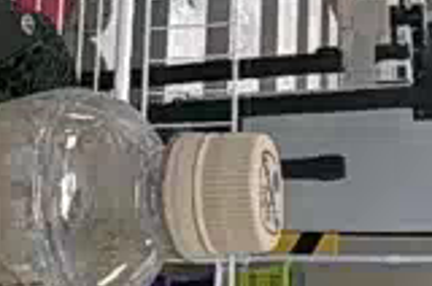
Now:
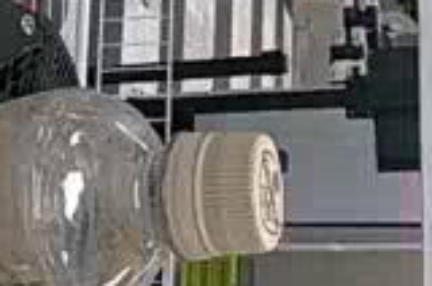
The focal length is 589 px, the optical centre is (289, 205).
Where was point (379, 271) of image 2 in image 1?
out of view
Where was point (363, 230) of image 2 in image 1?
[422, 240]
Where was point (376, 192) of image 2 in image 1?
out of view
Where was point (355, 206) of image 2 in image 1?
[413, 214]
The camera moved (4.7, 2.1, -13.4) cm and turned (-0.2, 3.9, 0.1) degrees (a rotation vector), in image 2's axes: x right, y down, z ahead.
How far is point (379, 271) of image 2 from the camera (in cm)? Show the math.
Match in image 1: out of view, so can't triangulate
Depth ~ 218.1 cm
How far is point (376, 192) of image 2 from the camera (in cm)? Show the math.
Match in image 1: out of view, so can't triangulate
Depth ~ 224.4 cm
